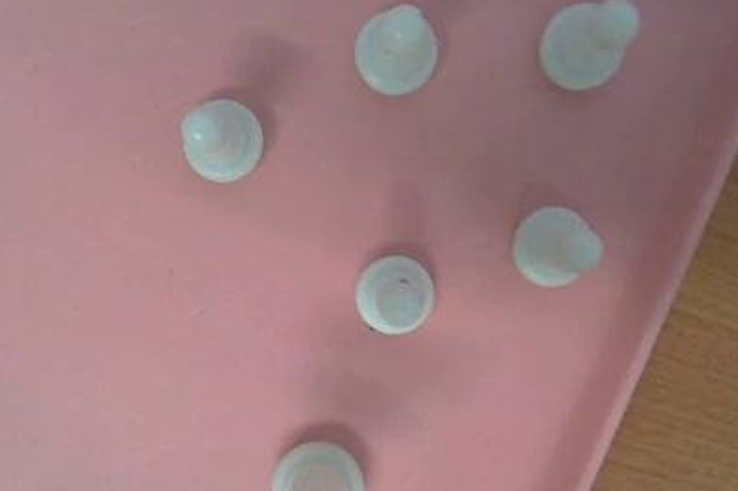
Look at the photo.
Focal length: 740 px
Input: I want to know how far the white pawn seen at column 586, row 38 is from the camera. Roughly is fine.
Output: 14cm
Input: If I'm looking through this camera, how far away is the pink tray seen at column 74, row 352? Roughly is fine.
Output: 16cm
